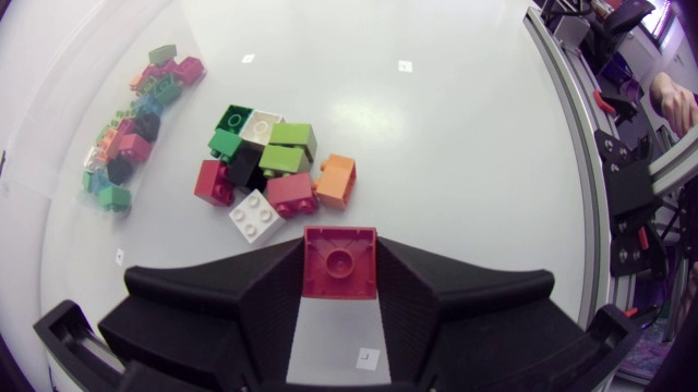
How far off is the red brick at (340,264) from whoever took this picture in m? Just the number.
0.097
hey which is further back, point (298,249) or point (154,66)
point (154,66)
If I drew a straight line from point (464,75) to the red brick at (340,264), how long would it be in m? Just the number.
0.252
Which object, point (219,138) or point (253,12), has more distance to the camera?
point (253,12)
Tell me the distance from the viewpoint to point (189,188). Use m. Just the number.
0.215
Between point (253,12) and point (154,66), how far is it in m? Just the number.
0.219
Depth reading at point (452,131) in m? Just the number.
0.213
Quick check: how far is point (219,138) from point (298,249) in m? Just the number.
0.149
